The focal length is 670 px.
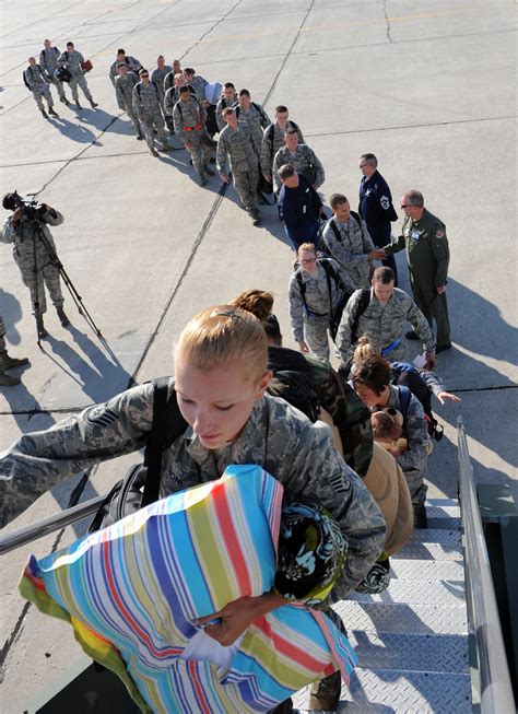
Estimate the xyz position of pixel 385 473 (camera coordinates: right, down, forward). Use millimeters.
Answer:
(582, 540, 3098)

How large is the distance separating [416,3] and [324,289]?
760 inches

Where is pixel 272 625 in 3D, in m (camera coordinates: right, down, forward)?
(0.04, 0.73, 1.83)

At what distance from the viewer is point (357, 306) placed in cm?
586

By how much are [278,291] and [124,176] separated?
20.1 ft

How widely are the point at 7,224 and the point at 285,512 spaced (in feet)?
23.6

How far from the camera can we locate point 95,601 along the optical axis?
1.73m

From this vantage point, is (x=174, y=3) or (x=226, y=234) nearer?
(x=226, y=234)

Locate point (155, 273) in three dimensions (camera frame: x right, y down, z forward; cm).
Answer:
(-150, -121, 976)

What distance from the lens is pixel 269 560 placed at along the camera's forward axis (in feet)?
5.49

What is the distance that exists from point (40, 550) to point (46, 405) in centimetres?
217

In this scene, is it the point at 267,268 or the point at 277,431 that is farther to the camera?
the point at 267,268

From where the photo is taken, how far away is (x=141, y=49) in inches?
890

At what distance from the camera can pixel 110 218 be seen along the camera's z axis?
11.7 metres

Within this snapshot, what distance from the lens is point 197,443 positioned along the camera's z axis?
185 cm

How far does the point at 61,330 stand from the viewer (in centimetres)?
878

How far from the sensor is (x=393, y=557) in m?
4.32

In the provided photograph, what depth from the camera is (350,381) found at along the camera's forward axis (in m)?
4.62

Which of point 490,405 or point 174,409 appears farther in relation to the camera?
point 490,405

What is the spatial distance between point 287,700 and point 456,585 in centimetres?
165

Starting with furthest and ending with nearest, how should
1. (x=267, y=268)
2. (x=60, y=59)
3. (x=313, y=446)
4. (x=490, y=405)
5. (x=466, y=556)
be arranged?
1. (x=60, y=59)
2. (x=267, y=268)
3. (x=490, y=405)
4. (x=466, y=556)
5. (x=313, y=446)

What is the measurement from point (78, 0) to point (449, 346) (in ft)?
127

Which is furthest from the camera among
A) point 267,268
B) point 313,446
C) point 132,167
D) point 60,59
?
point 60,59
